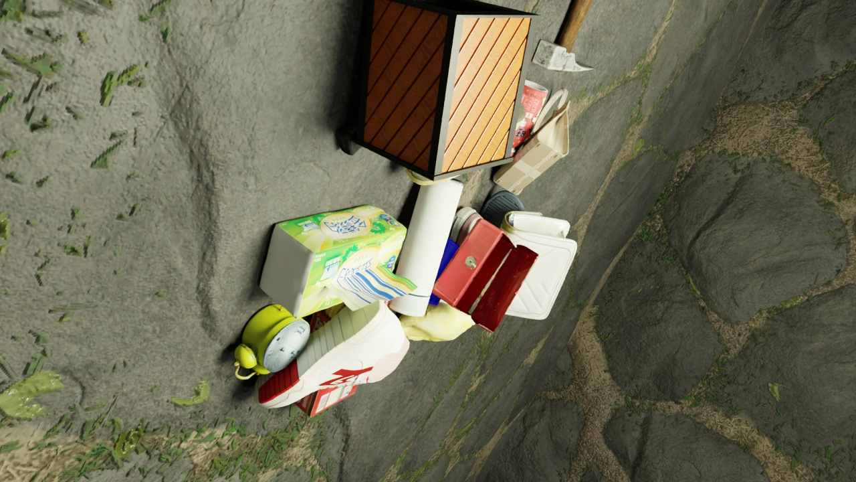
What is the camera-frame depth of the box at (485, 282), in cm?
105.7
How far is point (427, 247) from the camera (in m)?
0.96
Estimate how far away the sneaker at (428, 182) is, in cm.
95.4
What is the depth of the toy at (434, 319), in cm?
121.5
